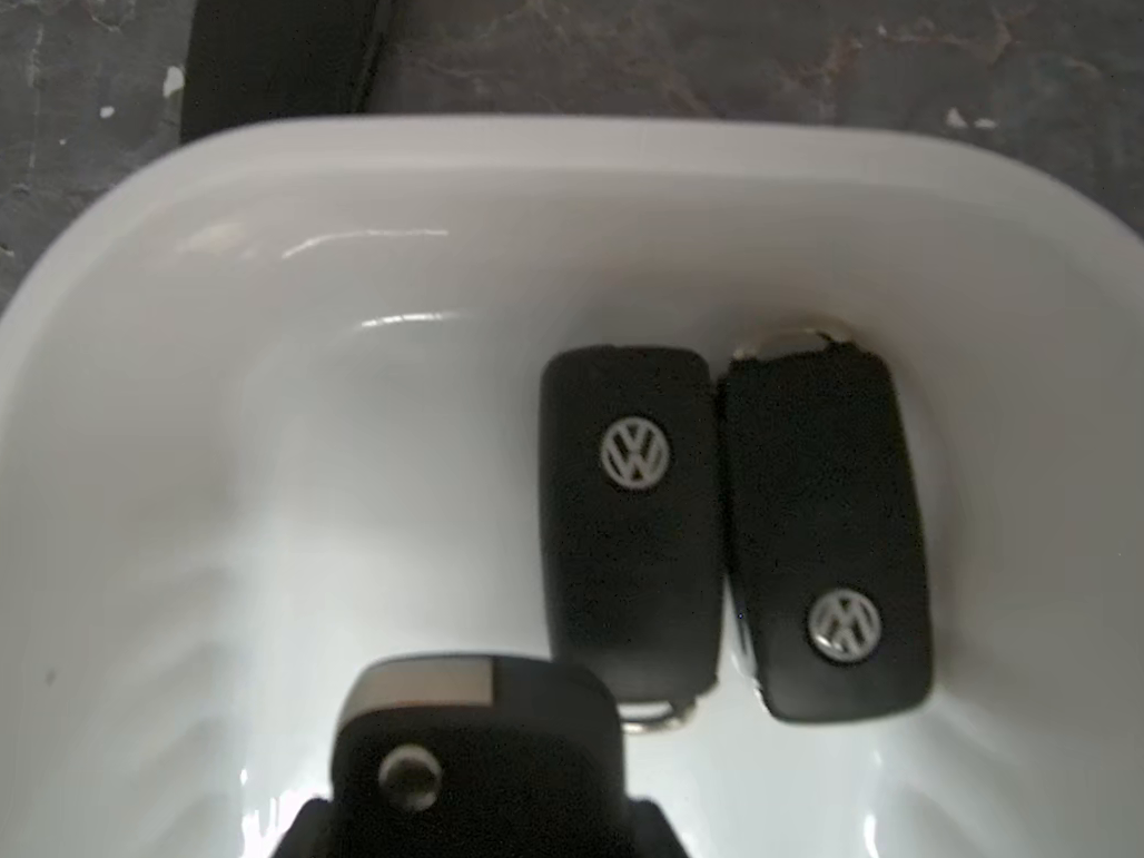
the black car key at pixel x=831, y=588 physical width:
3.3 centimetres
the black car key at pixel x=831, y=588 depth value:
13.2 centimetres
